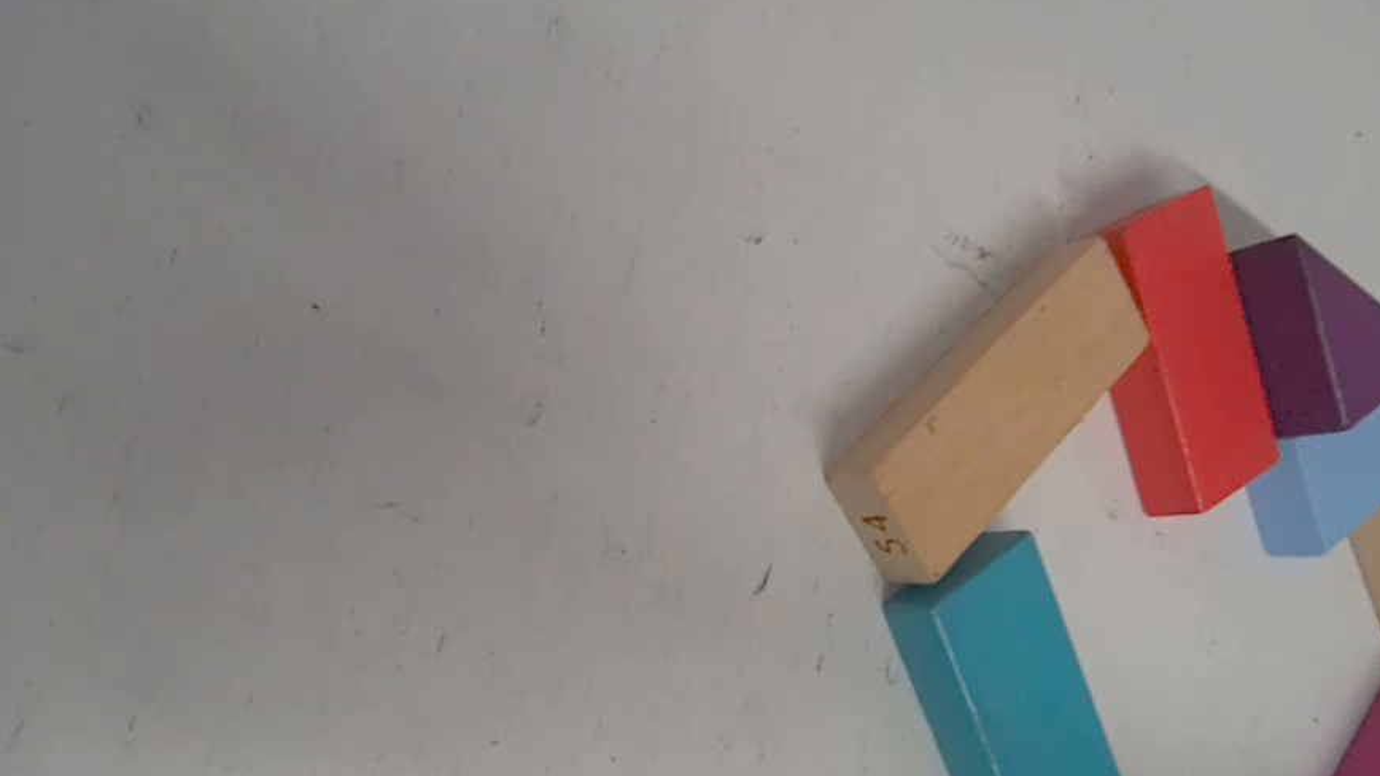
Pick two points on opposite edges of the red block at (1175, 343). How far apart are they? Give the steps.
Physical size ~ 6.2 cm
Edges: (1142, 213), (1217, 504)
Apparent size = sqrt((1217 - 1142)**2 + (504 - 213)**2) = 301 px
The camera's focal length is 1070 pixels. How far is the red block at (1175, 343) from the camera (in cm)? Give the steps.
Depth = focal length * physical size / apparent size = 1070 * 6.2 / 301 = 22.0 cm
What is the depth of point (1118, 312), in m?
0.223
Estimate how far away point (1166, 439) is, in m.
0.237
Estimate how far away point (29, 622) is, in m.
0.147
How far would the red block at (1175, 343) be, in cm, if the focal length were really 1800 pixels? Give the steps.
Depth = focal length * physical size / apparent size = 1800 * 6.2 / 301 = 37.1 cm
